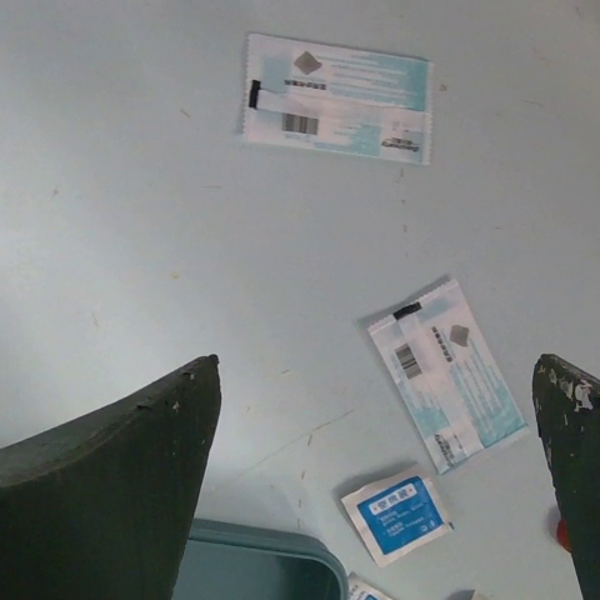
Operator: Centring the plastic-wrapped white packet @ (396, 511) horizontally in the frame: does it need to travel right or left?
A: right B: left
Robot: B
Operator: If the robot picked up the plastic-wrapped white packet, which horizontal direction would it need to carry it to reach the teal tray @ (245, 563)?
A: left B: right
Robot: A
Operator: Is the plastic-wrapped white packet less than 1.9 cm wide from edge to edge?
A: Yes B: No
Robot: B
